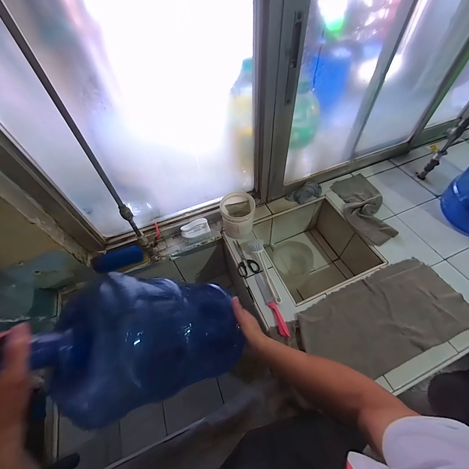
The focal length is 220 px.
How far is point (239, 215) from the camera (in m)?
0.72
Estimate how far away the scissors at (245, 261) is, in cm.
76.2
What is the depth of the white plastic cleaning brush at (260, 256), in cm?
70.1
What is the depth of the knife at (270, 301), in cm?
65.7
